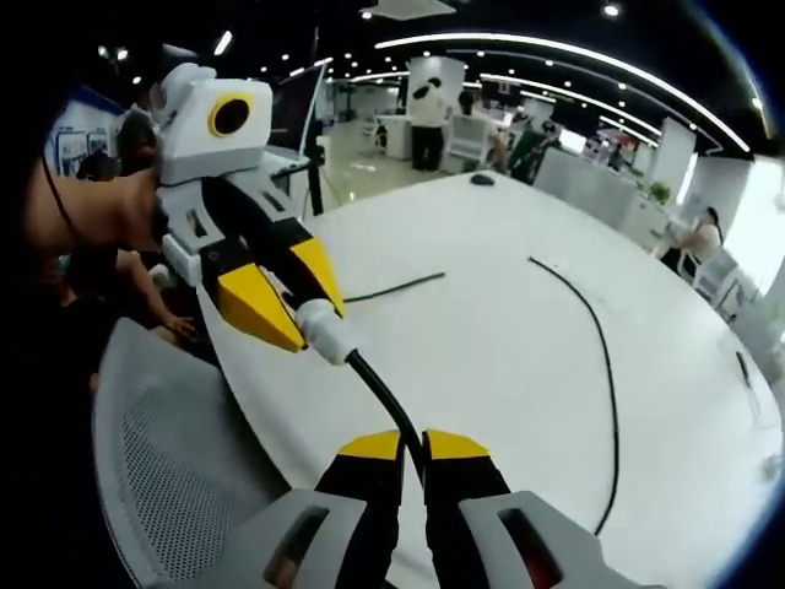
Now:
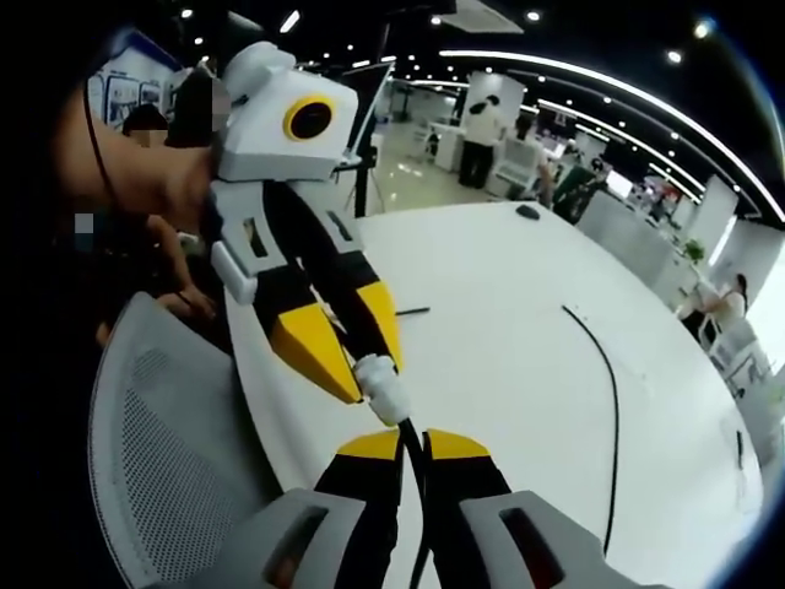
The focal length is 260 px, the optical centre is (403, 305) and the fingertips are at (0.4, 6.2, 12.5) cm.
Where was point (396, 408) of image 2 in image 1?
[338, 342]
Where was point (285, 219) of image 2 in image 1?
[223, 205]
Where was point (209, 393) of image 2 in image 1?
[204, 404]
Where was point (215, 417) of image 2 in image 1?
[214, 427]
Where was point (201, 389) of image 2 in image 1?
[196, 401]
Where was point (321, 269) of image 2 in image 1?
[259, 239]
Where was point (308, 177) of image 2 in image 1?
[240, 167]
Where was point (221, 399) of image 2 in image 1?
[217, 409]
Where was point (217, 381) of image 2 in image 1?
[210, 392]
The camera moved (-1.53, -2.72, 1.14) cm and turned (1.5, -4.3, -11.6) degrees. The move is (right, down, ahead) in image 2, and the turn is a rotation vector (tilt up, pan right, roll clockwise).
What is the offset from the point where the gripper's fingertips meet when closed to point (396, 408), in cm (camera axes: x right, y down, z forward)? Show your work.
Same point in image 1: (338, 342)
Lens distortion: small
Corrected for the turn = (338, 342) rotated by (-1.5, 4.3, 11.6) degrees = (351, 337)
Parallax in y = 337 - 408 = -71 px
Pixels from centre = 337 - 305 = 32 px
Depth = (focal length · move down - pixels from centre · move ahead) / parallax = (260 · (-2.72) - 32 · 1.14) / (-71) = (-707.2 - 36.48) / (-71) = -743.68 / (-71) = 10.5 cm
Right of the camera ≈ -0.3 cm
Down from the camera ≈ 4.4 cm
From the fingertips = (right, down, depth) - fingertips = (-0.3, 4.4, 10.5) - (0.4, 6.2, 12.5) = (-0.7, -1.8, -2.0) cm
Between the fingers? maybe
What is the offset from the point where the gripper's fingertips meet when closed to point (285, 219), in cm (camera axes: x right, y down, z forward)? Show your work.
Same point in image 1: (223, 205)
Lens distortion: too large to triangulate
Estimated depth ≈ 13.3 cm
Right of the camera ≈ -6.9 cm
Down from the camera ≈ -5.0 cm
From the fingertips = (right, down, depth) - fingertips = (-6.9, -5.0, 13.3) - (0.4, 6.2, 12.5) = (-7.3, -11.2, 0.8) cm
Between the fingers? no
